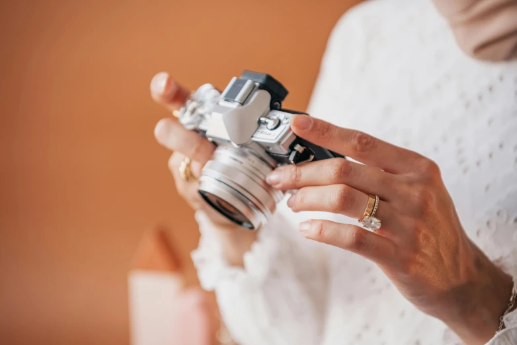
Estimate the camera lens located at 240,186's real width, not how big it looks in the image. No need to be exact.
6cm.
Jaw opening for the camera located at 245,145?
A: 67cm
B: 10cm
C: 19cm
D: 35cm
B
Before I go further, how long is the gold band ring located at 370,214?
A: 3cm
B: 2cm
B
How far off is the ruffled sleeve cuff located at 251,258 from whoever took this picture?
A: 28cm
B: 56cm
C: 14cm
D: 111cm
B
